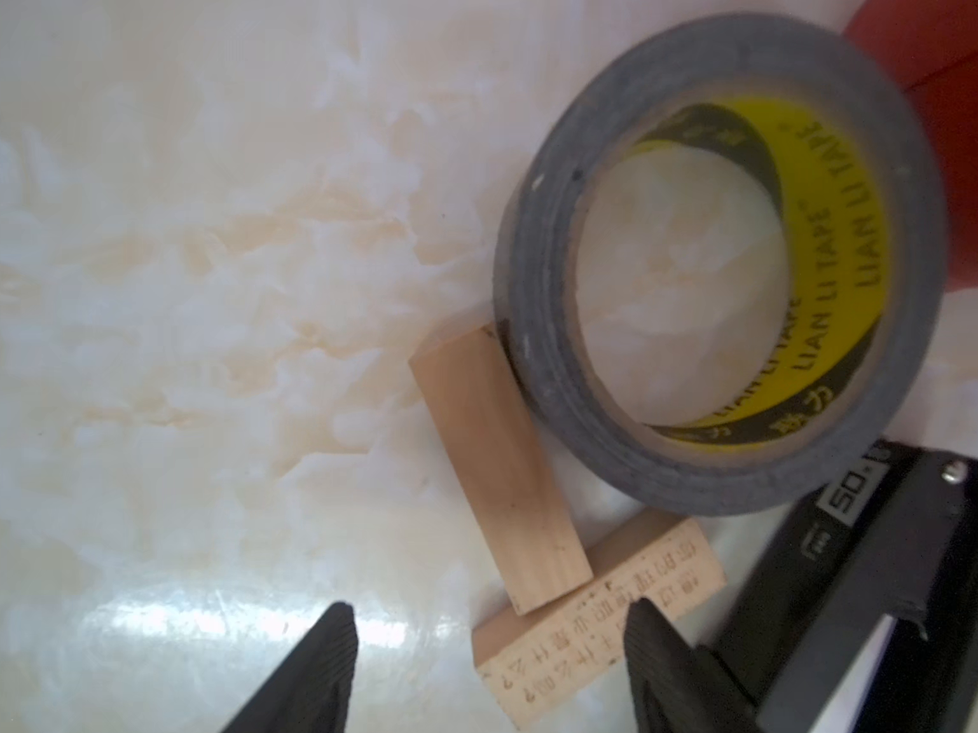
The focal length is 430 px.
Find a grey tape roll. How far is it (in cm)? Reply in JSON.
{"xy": [706, 475], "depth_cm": 10.4}
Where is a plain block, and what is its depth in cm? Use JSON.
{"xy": [500, 468], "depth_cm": 11.7}
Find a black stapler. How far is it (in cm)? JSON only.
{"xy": [902, 595], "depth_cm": 12.1}
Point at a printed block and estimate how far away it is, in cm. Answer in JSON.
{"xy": [597, 613], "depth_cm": 12.3}
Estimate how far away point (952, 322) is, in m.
0.140
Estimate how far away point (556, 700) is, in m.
0.126
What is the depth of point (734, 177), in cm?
12.7
